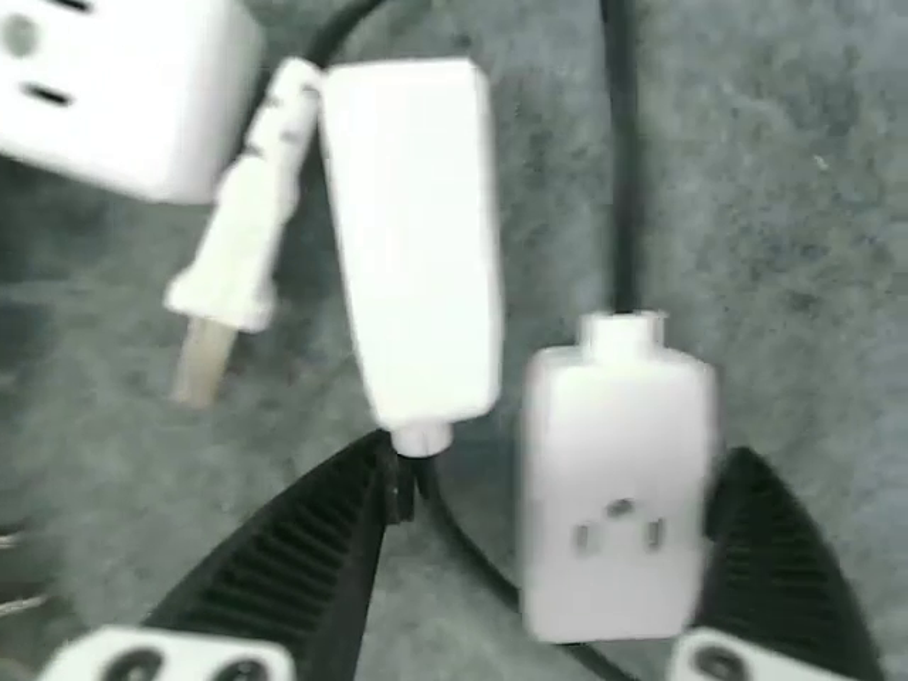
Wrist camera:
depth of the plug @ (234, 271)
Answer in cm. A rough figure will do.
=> 10 centimeters
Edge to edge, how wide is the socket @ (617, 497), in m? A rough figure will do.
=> 0.03 meters
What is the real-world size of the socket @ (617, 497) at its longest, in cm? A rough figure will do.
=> 6 centimeters
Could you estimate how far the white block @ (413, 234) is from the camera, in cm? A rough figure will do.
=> 9 centimeters
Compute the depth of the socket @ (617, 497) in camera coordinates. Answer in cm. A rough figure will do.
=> 11 centimeters
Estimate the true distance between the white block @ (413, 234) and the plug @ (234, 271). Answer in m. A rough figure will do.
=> 0.03 meters
